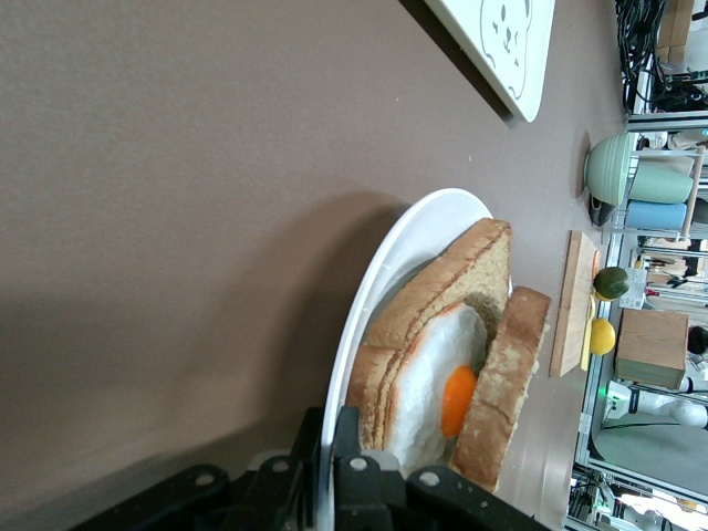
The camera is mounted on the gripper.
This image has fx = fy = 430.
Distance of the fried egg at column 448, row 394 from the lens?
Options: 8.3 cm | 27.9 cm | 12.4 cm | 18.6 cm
18.6 cm
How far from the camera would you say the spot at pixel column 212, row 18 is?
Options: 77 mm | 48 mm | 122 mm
122 mm
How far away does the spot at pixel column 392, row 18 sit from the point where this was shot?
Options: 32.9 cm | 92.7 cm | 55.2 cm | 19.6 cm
19.6 cm
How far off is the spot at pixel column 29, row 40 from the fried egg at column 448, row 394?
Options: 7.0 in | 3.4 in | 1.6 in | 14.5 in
7.0 in
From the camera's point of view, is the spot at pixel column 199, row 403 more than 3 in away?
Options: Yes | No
Yes
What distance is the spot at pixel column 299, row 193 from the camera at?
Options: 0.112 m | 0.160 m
0.160 m
